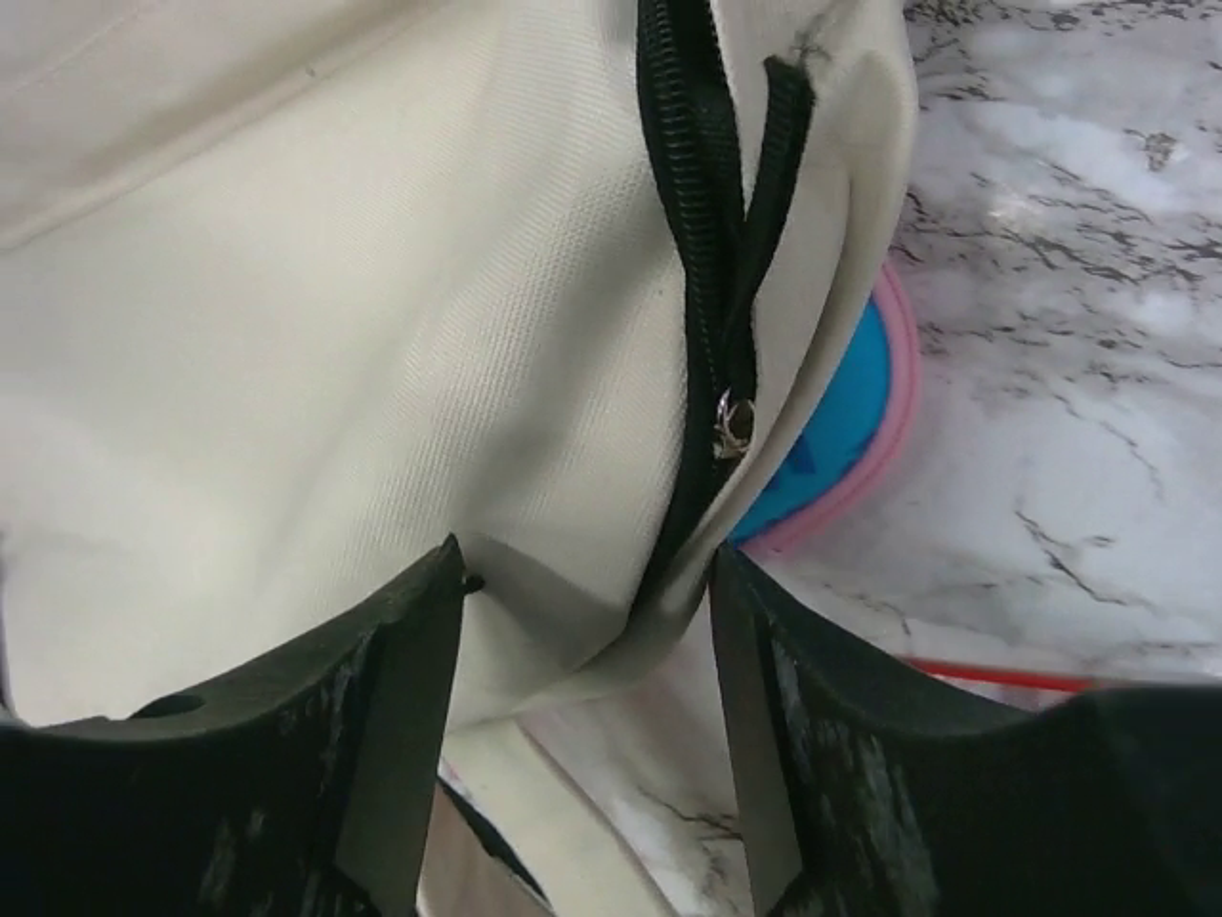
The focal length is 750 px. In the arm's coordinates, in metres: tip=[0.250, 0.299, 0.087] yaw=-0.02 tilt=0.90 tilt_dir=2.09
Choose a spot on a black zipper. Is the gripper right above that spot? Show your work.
Black zipper: pixel (690, 211)
Where the gripper would land: (585, 561)
Error right in the image ≈ 0.027 m
Error up in the image ≈ 0.063 m
Image right, in the arm's axes = (cos(yaw), sin(yaw)) = (cos(-0.02), sin(-0.02)) = (1.000, -0.020)
Image up, in the arm's axes = (-sin(yaw), cos(yaw)) = (0.020, 1.000)
Move = error right · image right + error up · image up = 0.027 · (1.000, -0.020) + 0.063 · (0.020, 1.000) = (0.028, 0.062) m
Target = tip + move = (0.250, 0.299) + (0.028, 0.062) = (0.278, 0.361) m
Length of the move = √(0.028² + 0.062²) = 0.068 m
Lined up (within 0.02 m)? 0.068 ≥ 0.02, so no
